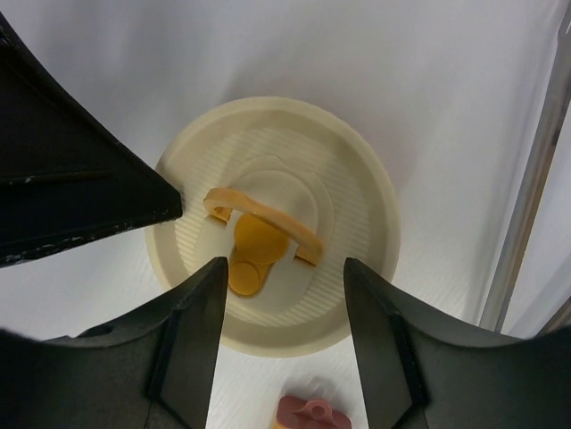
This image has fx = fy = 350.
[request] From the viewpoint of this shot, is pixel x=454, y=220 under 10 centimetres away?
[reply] no
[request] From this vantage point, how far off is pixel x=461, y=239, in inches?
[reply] about 8.2 inches
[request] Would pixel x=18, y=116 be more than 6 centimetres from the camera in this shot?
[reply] yes
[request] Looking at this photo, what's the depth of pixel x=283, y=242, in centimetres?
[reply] about 15.6 centimetres
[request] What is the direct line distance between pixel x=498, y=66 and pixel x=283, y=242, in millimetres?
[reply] about 153 millimetres
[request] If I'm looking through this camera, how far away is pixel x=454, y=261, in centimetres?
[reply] about 21.2 centimetres
